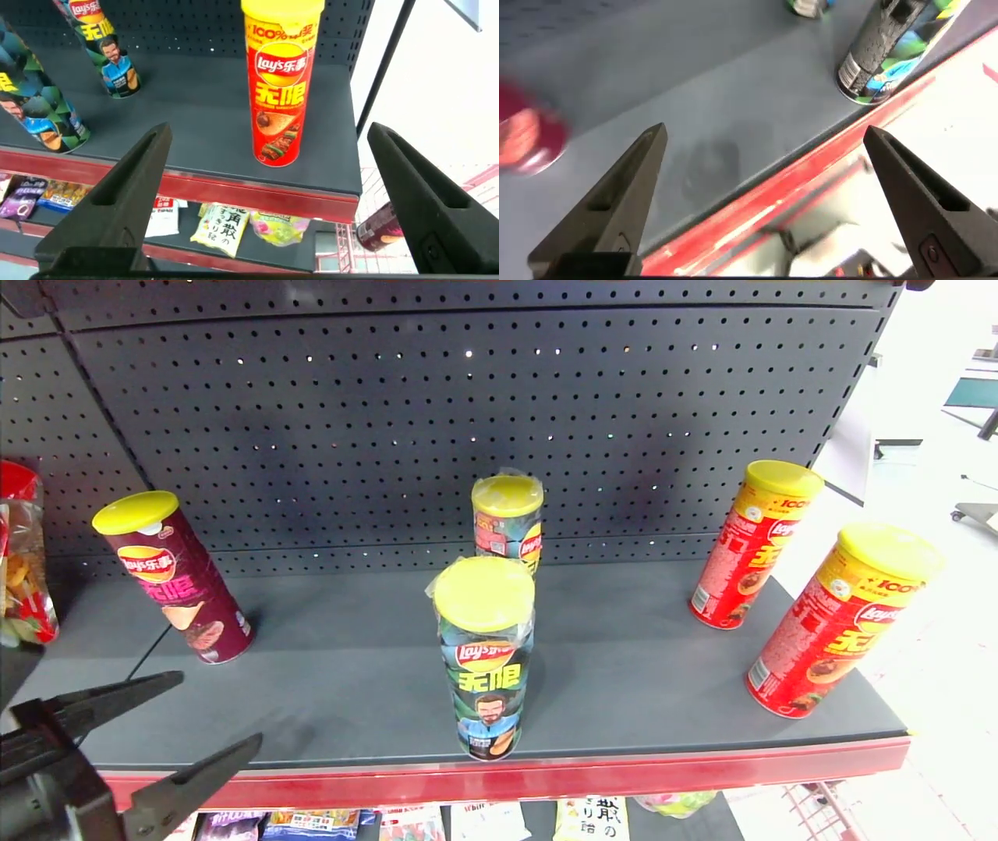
the spot at pixel column 380, row 94 camera depth: 80.5 centimeters.
camera proximity the maroon tube at pixel column 383, row 225 vs the spot at pixel column 231, row 114: The spot at pixel column 231, row 114.
camera depth of the spot at pixel column 52, row 189: 81.2 centimeters.
nearest pick (the spot at pixel column 353, row 21, the spot at pixel column 372, row 92): The spot at pixel column 353, row 21.
d(the maroon tube at pixel column 383, row 225, the spot at pixel column 52, row 189): 93.5 centimeters.
the spot at pixel column 31, row 107 camera range: 32.9 centimeters.
depth to the spot at pixel column 264, row 203: 34.0 centimeters.
